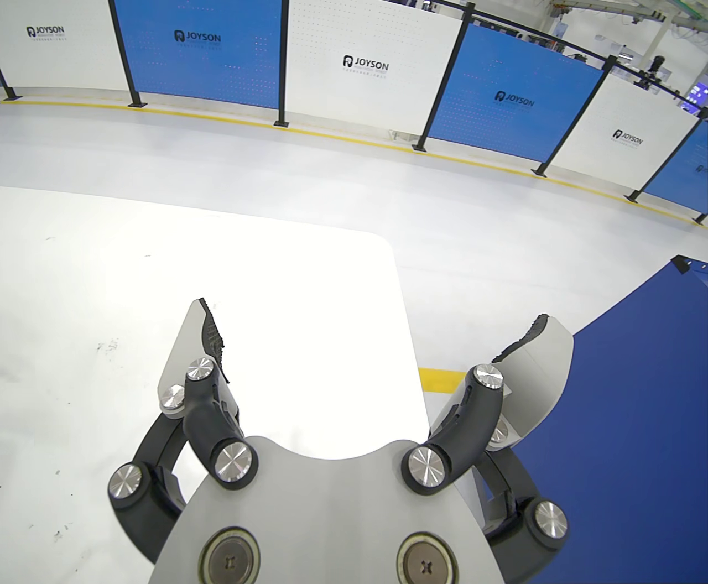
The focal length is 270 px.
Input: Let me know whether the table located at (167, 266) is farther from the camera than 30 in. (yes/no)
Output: No
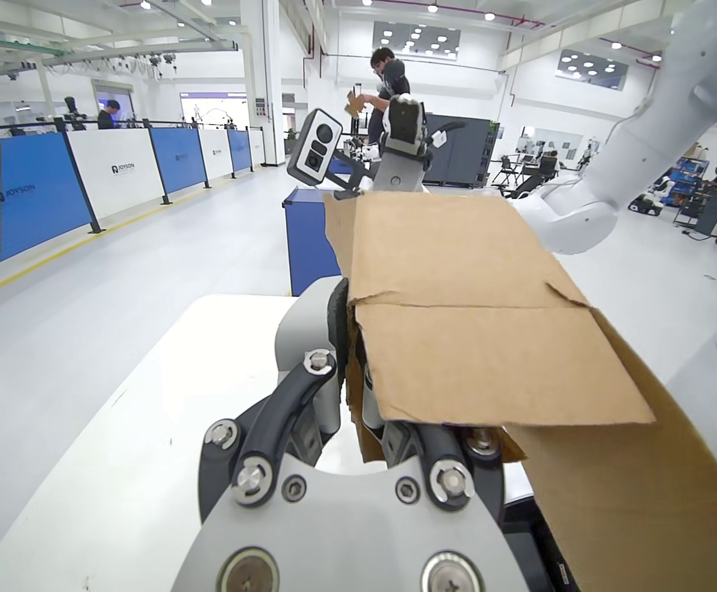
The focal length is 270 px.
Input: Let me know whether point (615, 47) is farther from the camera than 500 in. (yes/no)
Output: No
